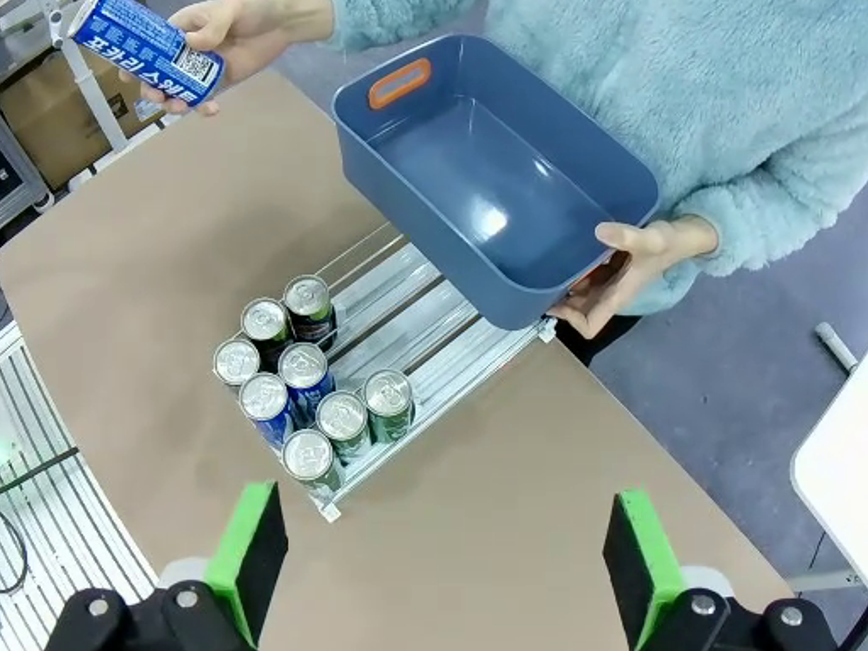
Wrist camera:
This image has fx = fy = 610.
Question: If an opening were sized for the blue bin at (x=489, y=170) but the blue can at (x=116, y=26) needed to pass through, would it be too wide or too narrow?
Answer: Too wide.

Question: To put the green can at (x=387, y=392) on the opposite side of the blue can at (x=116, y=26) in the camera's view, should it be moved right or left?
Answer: Left.

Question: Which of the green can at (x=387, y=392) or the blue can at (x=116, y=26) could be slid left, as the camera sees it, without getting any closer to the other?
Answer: The blue can.

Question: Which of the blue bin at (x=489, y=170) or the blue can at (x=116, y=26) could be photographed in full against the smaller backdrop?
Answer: The blue can.

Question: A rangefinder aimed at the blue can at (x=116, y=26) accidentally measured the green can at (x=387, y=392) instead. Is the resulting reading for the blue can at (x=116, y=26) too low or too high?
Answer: Too high.

